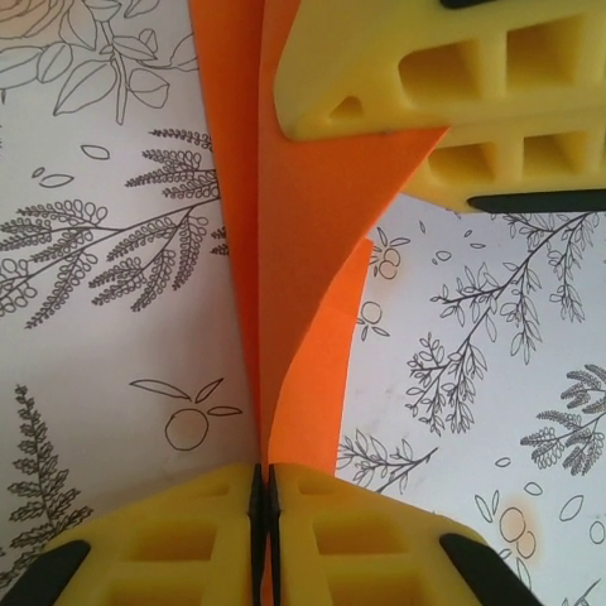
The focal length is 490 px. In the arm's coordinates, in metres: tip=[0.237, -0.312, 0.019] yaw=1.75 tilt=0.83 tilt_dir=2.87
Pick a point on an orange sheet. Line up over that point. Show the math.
Orange sheet: at (322, 192)
Where the gripper would land: (255, 482)
Error right in the image ≈ -0.001 m
Error up in the image ≈ 0.048 m
Image right, in the arm's axes = (cos(yaw), sin(yaw)) = (cos(1.75), sin(1.75)) = (-0.178, 0.984)
Image up, in the arm's axes = (-sin(yaw), cos(yaw)) = (-0.984, -0.178)
Move = error right · image right + error up · image up = -0.001 · (-0.178, 0.984) + 0.048 · (-0.984, -0.178) = (-0.047, -0.010) m
New position = tip + move = (0.237, -0.312) + (-0.047, -0.010) = (0.190, -0.322) m
Distance to move = √((-0.047)² + (-0.010)²) = 0.048 m
Already lined up (within 0.02 m)? 0.048 ≥ 0.02, so no
